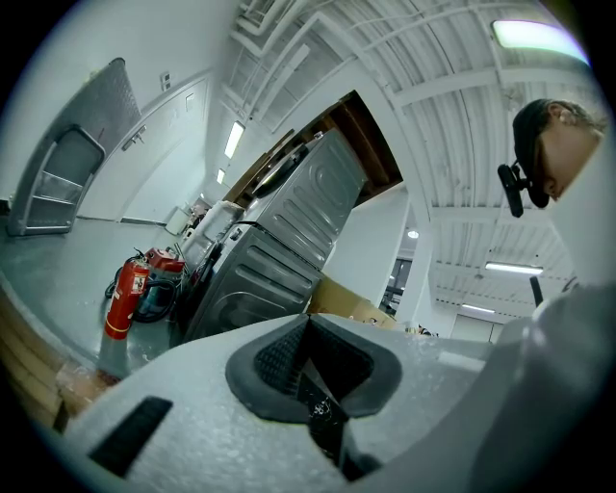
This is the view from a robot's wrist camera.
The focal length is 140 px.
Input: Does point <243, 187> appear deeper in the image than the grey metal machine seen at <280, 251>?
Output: yes
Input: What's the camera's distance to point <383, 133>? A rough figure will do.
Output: 4 ft
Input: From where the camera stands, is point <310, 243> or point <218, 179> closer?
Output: point <310, 243>
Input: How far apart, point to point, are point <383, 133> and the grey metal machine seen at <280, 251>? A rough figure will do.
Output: 5 ft
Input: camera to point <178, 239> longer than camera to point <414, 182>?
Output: yes
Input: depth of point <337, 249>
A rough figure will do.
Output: 7 ft
